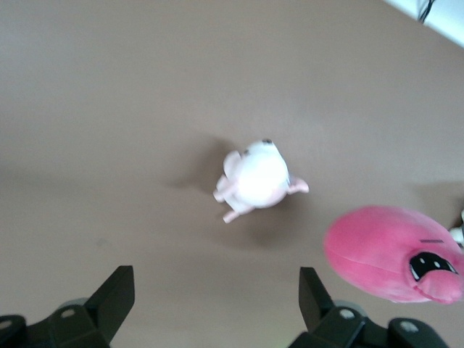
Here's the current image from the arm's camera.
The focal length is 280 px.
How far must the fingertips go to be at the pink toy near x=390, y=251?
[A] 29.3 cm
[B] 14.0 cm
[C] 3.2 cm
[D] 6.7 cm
[A]
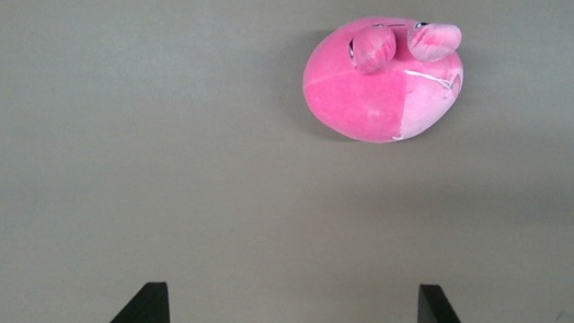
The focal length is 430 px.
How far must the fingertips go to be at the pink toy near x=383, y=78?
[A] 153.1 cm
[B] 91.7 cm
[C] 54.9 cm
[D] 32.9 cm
[D]
